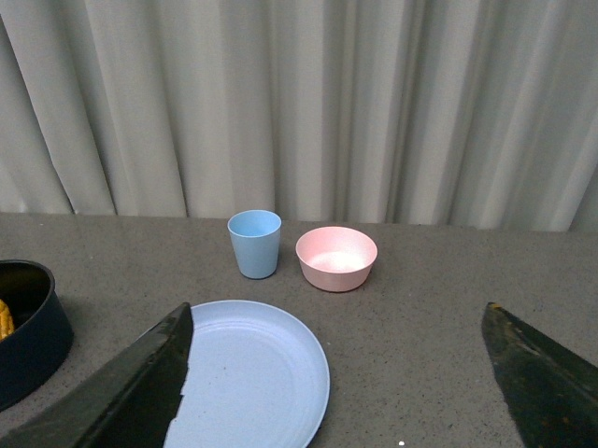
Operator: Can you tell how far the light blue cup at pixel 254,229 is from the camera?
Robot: approximately 58.7 centimeters
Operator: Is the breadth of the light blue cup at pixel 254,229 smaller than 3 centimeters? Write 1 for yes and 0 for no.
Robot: 0
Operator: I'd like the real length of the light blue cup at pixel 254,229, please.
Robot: approximately 10.7 centimeters
